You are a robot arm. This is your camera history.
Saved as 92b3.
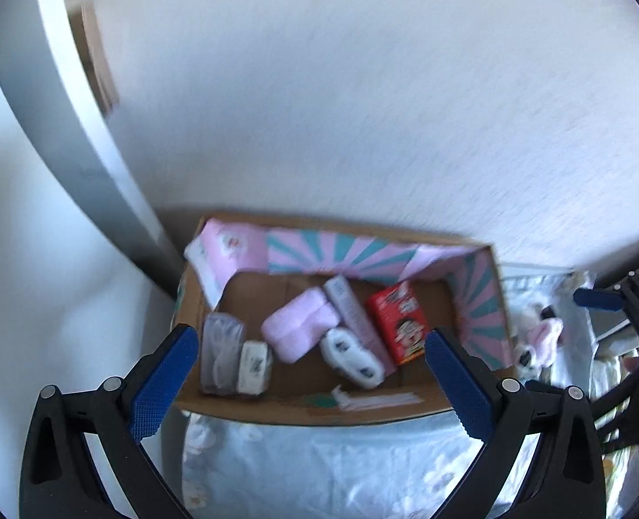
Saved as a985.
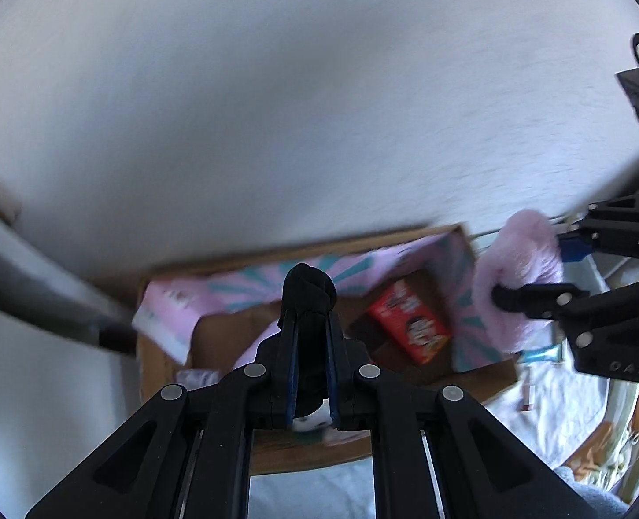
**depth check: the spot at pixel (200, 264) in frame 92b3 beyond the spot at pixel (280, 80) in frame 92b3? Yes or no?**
Yes

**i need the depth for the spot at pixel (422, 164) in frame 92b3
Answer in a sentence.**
I'd estimate 17.4 cm.

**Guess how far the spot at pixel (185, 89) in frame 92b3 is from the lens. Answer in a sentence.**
The depth is 12.4 cm.

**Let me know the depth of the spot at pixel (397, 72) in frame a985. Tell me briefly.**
Looks like 9.5 cm.

